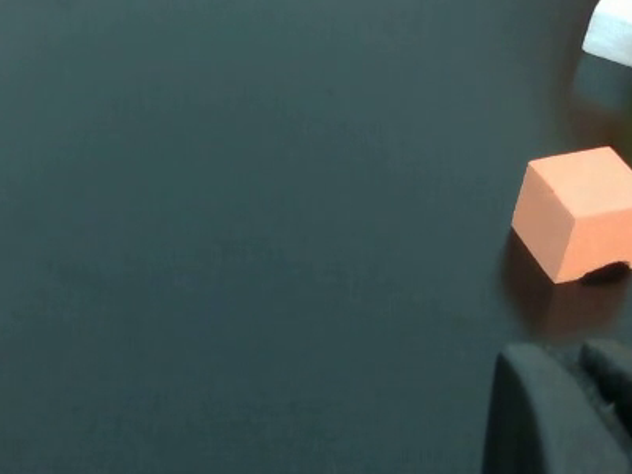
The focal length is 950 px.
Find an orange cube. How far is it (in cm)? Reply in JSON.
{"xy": [585, 213], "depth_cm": 37.6}
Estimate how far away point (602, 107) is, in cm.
49.7
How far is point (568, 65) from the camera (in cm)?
52.9
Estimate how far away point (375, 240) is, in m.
0.42
